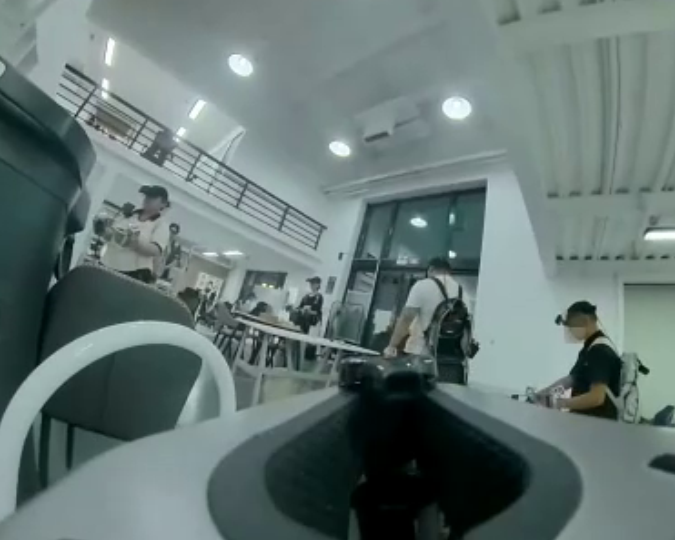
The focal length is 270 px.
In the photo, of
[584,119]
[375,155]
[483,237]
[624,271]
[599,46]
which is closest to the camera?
[599,46]

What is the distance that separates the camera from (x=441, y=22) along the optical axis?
2.804m

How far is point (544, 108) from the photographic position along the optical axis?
1.392 m

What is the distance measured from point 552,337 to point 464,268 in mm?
2055

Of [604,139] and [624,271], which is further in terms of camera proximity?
[624,271]

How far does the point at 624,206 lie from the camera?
5.849ft

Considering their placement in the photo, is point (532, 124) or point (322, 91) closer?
point (532, 124)

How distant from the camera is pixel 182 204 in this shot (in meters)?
4.995

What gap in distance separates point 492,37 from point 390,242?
17.780ft

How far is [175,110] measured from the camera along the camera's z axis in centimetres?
465.0

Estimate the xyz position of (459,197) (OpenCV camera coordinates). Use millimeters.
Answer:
(2609, -1585, 5384)

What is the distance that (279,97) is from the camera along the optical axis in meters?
5.086

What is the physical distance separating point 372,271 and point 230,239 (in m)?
3.259

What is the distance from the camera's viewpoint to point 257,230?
6114 mm

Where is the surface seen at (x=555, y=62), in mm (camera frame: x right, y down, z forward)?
(1262, -1259, 1050)

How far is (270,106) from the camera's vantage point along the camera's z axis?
538.6cm

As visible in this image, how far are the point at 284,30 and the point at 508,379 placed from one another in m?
6.750

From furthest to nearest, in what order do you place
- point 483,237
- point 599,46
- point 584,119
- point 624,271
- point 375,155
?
1. point 375,155
2. point 483,237
3. point 624,271
4. point 584,119
5. point 599,46

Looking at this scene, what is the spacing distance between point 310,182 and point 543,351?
6525mm

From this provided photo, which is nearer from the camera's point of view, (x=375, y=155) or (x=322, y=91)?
(x=322, y=91)

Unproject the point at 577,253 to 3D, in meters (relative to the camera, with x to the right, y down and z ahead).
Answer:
(3.621, -0.210, 3.184)

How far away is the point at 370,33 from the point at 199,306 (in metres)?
5.813

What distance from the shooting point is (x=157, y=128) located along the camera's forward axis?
452.1 centimetres
